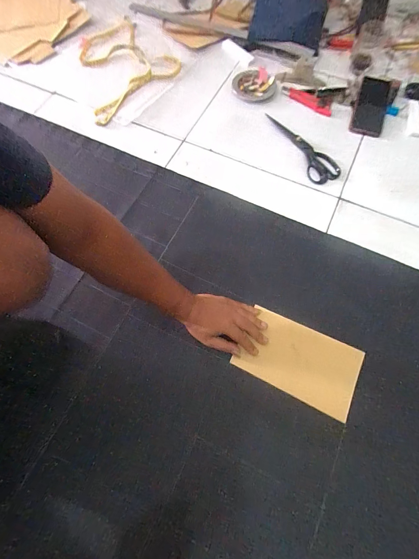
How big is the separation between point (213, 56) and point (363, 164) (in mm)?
540

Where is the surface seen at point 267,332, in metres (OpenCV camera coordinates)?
(0.108, 0.099, 0.528)

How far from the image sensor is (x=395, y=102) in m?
0.74

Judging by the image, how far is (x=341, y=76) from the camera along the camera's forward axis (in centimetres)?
80.2

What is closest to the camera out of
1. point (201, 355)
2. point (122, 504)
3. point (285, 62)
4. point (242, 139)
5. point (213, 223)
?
point (122, 504)

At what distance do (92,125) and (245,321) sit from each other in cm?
62.2

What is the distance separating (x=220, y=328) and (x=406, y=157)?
0.61m

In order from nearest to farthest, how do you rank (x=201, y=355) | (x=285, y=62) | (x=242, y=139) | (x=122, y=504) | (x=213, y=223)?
1. (x=122, y=504)
2. (x=201, y=355)
3. (x=213, y=223)
4. (x=242, y=139)
5. (x=285, y=62)

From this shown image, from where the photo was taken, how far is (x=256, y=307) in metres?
0.54

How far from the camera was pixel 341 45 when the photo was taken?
2.691 ft

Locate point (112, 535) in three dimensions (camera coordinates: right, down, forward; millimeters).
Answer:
(-127, 334, 372)

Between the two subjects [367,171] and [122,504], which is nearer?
[122,504]

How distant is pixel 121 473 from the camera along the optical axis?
0.41 m

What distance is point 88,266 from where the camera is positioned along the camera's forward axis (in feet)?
1.28

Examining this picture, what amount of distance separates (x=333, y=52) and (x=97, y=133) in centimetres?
71.7

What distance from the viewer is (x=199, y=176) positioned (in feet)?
2.29

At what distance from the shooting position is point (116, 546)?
1.198 ft

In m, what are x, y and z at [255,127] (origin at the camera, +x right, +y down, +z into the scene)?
(0.117, -0.385, 0.716)

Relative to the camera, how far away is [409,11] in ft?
2.84

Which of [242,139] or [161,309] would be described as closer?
[161,309]

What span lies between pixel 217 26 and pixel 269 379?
97.7cm

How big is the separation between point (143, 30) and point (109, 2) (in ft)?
0.67
